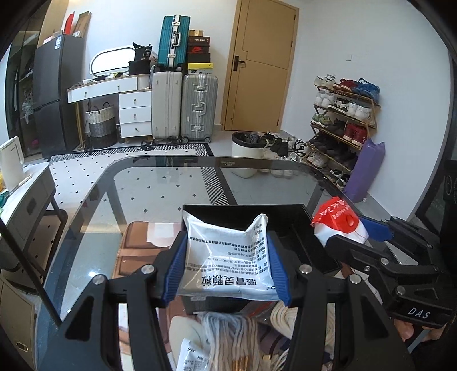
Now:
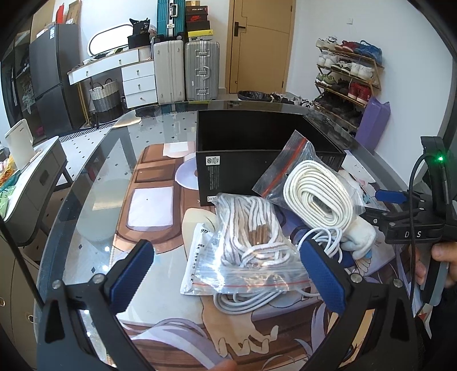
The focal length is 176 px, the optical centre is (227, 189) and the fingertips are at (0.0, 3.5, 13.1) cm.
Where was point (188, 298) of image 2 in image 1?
out of view
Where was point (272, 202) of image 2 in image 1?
[257, 320]
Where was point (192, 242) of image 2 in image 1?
[180, 356]
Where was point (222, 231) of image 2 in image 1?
[208, 364]
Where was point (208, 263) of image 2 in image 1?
out of view
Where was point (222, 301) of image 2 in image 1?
out of view
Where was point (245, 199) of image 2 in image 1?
[230, 322]
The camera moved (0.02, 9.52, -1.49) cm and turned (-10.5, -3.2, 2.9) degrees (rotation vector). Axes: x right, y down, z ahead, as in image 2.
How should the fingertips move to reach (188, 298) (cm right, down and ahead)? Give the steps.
In image 1: out of view, so can't triangulate
Depth by eye ≈ 12.8 cm
Right of the camera ≈ -3.4 cm
Down from the camera ≈ 9.4 cm
From the fingertips = (right, down, depth) − fingertips = (-3.4, 9.4, 12.8) − (0.0, 3.5, 13.1) = (-3.4, 5.9, -0.3) cm
Between the fingers? no
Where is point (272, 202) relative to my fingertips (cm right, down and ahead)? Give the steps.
In image 1: (257, 320)
Lens distortion: too large to triangulate
Depth by eye ≈ 18.1 cm
Right of the camera = (x − centre x) × depth / focal length = (272 − 227) × 18.1 / 176 = 4.6 cm
Down from the camera = (y − centre y) × depth / focal length = (202 − 189) × 18.1 / 176 = 1.3 cm
From the fingertips = (right, down, depth) − fingertips = (4.6, 1.3, 18.1) − (0.0, 3.5, 13.1) = (4.6, -2.2, 5.0) cm
Between the fingers? no
